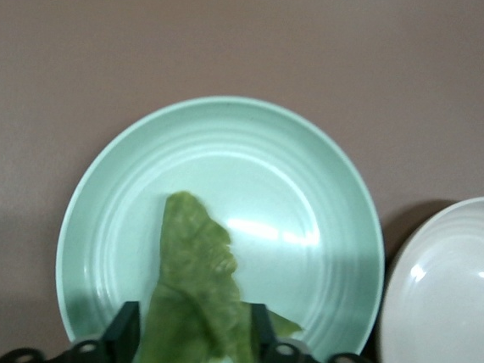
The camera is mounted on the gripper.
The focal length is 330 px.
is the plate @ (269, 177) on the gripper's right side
yes
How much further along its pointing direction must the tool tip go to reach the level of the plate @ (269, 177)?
6.5 cm
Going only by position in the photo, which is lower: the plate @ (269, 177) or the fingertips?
the fingertips
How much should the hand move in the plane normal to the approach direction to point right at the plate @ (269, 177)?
right 4.7 cm; up 7.5 cm
